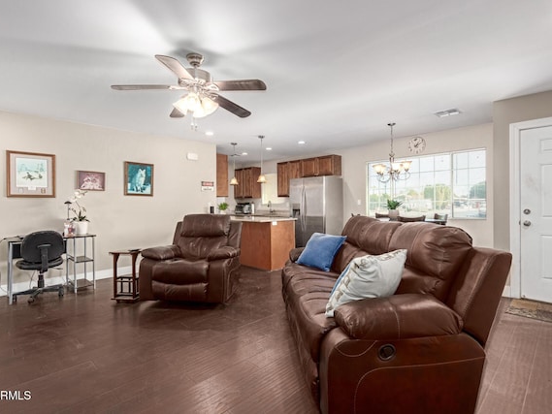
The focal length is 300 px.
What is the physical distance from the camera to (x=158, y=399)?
1757 mm

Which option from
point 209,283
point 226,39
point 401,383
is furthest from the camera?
point 209,283

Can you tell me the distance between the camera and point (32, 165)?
13.6ft

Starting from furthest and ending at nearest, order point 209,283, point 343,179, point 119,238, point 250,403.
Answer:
point 343,179 > point 119,238 > point 209,283 > point 250,403

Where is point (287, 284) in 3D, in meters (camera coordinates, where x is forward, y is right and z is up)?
(2.81, 0.11, -0.73)

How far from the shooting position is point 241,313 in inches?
124

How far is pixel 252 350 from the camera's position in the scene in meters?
2.35

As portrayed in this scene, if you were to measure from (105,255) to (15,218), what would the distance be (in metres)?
1.27

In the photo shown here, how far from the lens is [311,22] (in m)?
2.12

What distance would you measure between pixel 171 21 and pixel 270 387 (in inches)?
100

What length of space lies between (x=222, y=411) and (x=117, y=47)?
273cm

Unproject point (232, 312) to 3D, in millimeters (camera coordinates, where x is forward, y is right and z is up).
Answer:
(3173, -467, -1127)

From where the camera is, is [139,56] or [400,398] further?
[139,56]

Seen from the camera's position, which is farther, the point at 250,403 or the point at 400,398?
the point at 250,403

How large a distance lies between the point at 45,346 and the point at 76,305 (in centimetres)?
110

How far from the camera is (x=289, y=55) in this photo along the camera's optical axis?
2579 mm

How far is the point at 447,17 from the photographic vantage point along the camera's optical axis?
6.80 feet

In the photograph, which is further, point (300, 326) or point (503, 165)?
point (503, 165)

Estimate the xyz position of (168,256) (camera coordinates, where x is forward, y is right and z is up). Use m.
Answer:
(3.46, -1.26, -0.58)

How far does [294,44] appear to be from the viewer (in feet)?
7.84

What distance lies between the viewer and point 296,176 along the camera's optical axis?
7452 mm

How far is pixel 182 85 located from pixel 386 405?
8.69 feet

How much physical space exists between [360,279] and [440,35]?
1990mm
